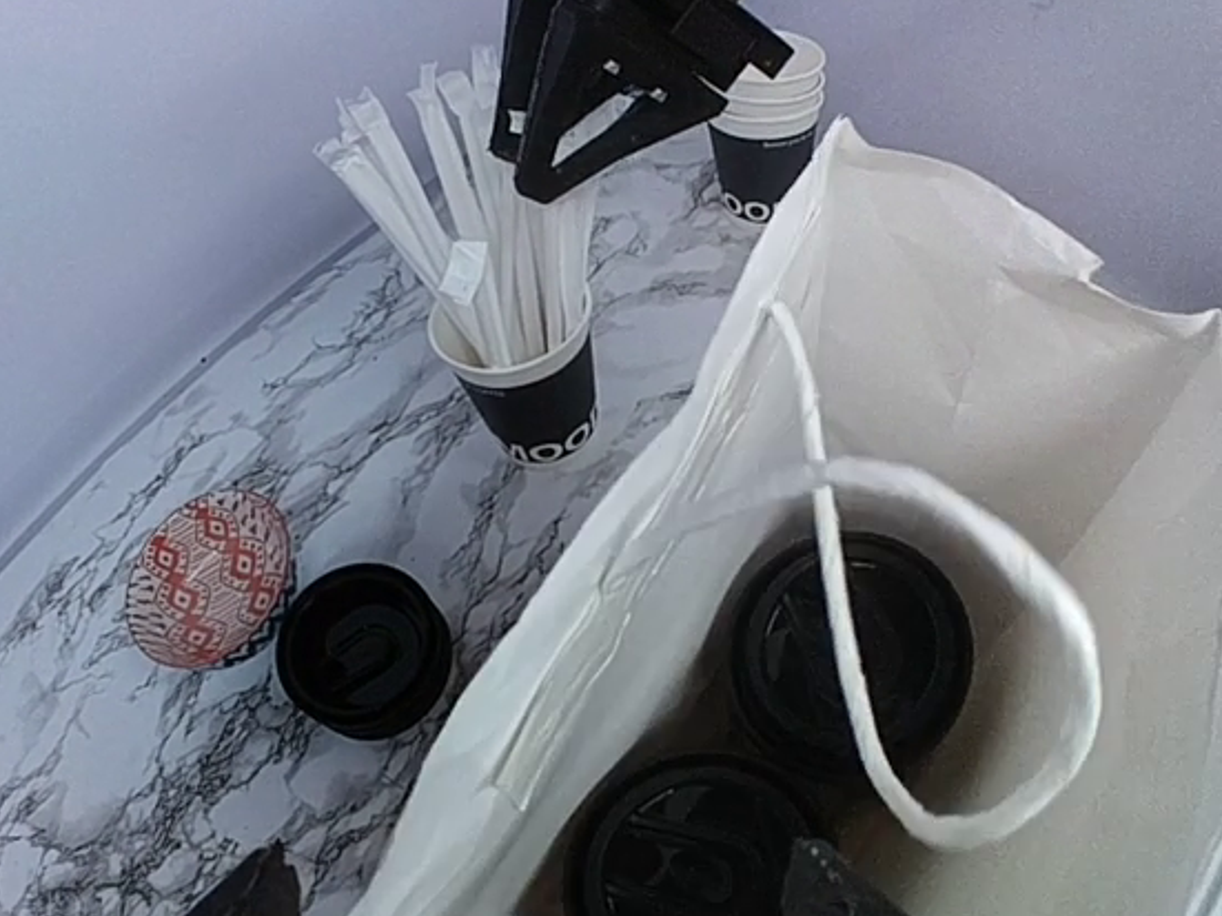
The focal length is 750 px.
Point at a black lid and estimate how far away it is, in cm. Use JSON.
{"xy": [364, 639], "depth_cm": 39.1}
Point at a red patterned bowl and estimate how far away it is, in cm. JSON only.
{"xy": [211, 579], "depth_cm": 45.4}
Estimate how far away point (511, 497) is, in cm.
45.4
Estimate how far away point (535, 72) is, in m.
0.249
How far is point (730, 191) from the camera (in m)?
0.518
